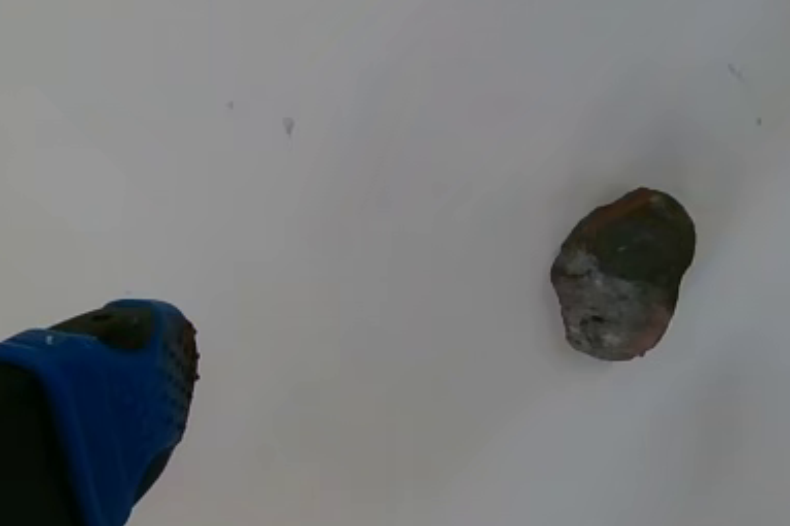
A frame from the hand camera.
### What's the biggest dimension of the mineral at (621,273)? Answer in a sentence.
Tip to tip, the mineral at (621,273) measures about 0.028 m.

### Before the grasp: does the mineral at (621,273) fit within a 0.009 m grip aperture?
No

